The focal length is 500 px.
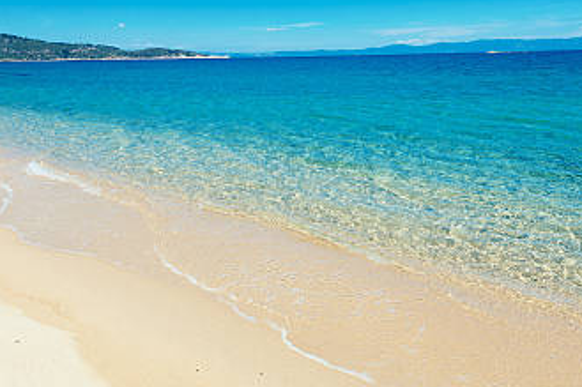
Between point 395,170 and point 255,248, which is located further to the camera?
point 395,170

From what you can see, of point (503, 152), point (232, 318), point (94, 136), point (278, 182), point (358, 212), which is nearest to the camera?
point (232, 318)

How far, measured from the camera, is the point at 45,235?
30.9 ft

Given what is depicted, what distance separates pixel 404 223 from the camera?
1014 cm

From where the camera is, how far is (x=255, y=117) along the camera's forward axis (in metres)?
29.5

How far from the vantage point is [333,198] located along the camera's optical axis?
11996 millimetres

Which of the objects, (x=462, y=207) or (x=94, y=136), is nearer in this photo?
(x=462, y=207)

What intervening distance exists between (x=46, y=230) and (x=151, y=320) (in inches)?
179

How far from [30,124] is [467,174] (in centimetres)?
2374

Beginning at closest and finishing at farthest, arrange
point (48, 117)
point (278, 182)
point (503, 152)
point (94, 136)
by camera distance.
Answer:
point (278, 182), point (503, 152), point (94, 136), point (48, 117)

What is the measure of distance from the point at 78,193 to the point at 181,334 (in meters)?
7.76

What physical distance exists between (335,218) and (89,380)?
21.0 feet

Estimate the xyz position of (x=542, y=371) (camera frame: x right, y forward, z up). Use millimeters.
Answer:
(2692, 5452, -1912)

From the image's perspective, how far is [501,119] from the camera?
2624cm

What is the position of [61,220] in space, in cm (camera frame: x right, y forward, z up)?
(-478, 1036, -55)

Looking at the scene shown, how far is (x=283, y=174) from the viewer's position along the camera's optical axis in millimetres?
14598

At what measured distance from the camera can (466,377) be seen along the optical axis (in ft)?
17.6

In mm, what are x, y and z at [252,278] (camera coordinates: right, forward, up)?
(-597, 7682, -1293)

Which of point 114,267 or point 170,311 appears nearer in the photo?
point 170,311

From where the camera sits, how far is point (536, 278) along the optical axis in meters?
7.71

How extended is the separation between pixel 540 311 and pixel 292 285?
3370 mm

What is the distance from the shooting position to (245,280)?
25.0 feet

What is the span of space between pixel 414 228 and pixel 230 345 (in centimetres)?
515
